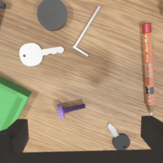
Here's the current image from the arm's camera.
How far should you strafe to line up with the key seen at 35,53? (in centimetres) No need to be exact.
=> left by 5 centimetres
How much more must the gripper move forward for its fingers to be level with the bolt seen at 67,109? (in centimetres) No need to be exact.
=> 7 centimetres
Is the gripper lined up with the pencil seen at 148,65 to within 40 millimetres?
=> no
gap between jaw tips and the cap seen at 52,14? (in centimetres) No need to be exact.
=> 12 centimetres
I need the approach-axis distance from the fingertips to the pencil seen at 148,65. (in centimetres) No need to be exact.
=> 7 centimetres
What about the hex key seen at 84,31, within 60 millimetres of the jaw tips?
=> no
